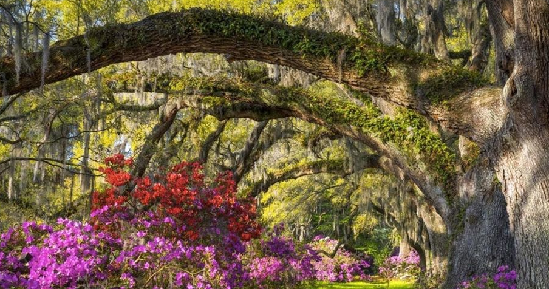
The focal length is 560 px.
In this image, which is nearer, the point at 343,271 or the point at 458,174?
the point at 458,174

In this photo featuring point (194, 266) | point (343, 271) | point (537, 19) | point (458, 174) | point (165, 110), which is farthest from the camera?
point (343, 271)

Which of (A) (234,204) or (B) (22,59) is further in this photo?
(A) (234,204)

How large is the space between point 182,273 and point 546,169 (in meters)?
3.46

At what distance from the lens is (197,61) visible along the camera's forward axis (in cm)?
1153

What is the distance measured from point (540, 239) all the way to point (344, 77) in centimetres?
265

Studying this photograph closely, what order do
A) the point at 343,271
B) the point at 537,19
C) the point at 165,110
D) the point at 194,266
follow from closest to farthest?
1. the point at 537,19
2. the point at 194,266
3. the point at 165,110
4. the point at 343,271

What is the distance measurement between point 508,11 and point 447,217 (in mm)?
3089

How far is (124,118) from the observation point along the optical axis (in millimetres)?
13508

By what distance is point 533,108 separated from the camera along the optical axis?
480 cm

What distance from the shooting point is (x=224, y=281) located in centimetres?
585

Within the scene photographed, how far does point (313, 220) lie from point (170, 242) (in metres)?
22.2

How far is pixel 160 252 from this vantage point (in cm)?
533

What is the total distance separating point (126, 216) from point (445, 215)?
4.33 meters

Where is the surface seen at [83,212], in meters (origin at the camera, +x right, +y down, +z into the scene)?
(-3.55, 1.26, 10.32)

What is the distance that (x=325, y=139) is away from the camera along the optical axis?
13.9 metres

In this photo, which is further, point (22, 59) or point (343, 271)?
point (343, 271)

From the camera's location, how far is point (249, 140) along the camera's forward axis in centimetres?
1185

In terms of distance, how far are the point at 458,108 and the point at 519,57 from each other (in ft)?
3.64

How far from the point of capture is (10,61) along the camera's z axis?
5.37 meters

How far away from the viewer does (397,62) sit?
6.34m

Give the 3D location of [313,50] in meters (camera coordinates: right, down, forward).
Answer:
(0.45, -1.08, 6.37)

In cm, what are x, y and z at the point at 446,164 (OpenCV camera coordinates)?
(240, 28, 775)
